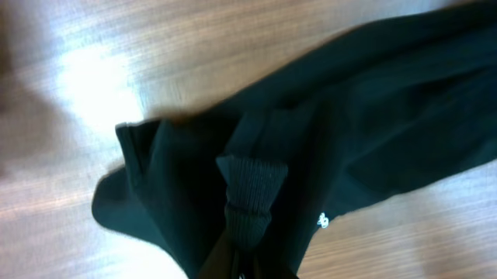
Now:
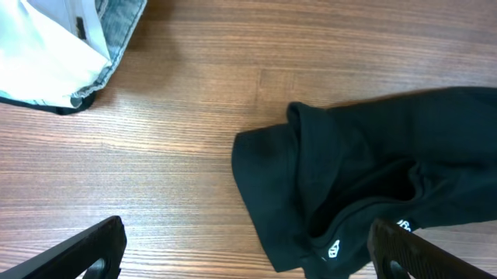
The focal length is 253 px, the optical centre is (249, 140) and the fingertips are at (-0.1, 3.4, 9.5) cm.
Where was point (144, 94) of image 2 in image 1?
[31, 155]
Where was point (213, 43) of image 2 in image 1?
[73, 79]
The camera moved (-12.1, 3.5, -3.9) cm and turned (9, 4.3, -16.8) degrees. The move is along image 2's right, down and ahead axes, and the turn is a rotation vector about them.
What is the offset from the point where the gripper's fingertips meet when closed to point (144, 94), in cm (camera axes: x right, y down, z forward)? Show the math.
Match in image 1: (31, 155)
Lens distortion: small
Corrected for the turn = (31, 155) rotated by (-9, -4.3, 16.8) degrees = (-5, 125)
Parallax in x = -5 - 144 = -149 px
Pixels from centre = -5 - 249 = -254 px
Depth = (focal length * move right - pixels from centre * move ahead) / parallax = (253 * (-12.1) - (-254) * (-3.9)) / (-149) = (-3061.3 - 990.6) / (-149) = -4051.9 / (-149) = 27.2 cm
Right of the camera = (x - centre x) * depth / focal length = (144 - 249) * 27.2 / 253 = -11.3 cm
Down from the camera = (y - centre y) * depth / focal length = (94 - 140) * 27.2 / 253 = -4.9 cm
From the fingertips = (right, down, depth) - fingertips = (-11.3, -4.9, 27.2) - (-0.1, 3.4, 9.5) = (-11.2, -8.3, 17.7) cm
Between the fingers? no
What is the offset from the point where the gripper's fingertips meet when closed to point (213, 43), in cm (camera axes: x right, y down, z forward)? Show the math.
Match in image 1: (73, 79)
Lens distortion: small
Corrected for the turn = (73, 79) rotated by (-9, -4.3, 16.8) degrees = (72, 66)
Parallax in x = 72 - 213 = -141 px
Pixels from centre = 72 - 249 = -177 px
Depth = (focal length * move right - pixels from centre * move ahead) / parallax = (253 * (-12.1) - (-177) * (-3.9)) / (-141) = (-3061.3 - 690.3) / (-141) = -3751.6 / (-141) = 26.6 cm
Right of the camera = (x - centre x) * depth / focal length = (213 - 249) * 26.6 / 253 = -3.8 cm
Down from the camera = (y - centre y) * depth / focal length = (43 - 140) * 26.6 / 253 = -10.2 cm
From the fingertips = (right, down, depth) - fingertips = (-3.8, -10.2, 26.6) - (-0.1, 3.4, 9.5) = (-3.7, -13.6, 17.1) cm
Between the fingers? no
